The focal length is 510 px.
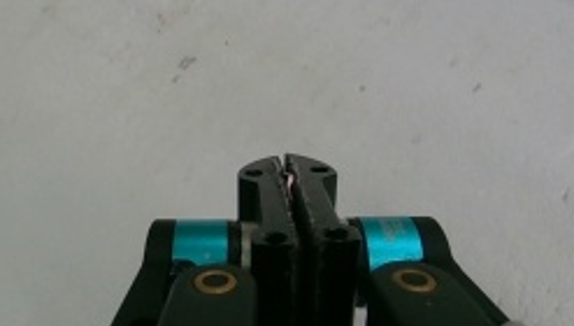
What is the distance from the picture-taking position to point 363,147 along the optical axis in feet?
0.686

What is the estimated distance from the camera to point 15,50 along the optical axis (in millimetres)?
263

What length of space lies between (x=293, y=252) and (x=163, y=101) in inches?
6.60

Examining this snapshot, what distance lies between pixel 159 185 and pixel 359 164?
85 millimetres

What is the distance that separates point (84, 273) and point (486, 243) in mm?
157

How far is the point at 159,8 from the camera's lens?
0.259 m

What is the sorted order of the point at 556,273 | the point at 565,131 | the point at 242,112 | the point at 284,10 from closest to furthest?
the point at 556,273 < the point at 565,131 < the point at 242,112 < the point at 284,10

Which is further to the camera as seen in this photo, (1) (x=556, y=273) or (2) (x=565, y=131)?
(2) (x=565, y=131)

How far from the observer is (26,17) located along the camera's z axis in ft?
0.894

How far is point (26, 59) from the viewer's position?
259mm

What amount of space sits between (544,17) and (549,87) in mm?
34

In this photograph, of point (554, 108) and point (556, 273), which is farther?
point (554, 108)

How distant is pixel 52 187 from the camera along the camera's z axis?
0.733 feet

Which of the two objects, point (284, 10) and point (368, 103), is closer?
point (368, 103)

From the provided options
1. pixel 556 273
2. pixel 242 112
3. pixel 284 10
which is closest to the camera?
pixel 556 273

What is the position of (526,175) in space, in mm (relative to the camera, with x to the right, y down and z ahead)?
(86, 5, 195)

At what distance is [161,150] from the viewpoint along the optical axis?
0.223 meters

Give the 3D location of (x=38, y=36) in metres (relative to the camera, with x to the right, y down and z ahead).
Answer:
(-0.136, -0.070, 0.265)

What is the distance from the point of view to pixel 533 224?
7.38 inches

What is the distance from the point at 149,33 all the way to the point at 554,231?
0.197 metres

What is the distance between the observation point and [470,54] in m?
0.220

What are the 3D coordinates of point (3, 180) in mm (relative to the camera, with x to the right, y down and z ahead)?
(-137, 8, 229)

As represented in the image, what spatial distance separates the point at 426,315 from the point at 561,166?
153 mm
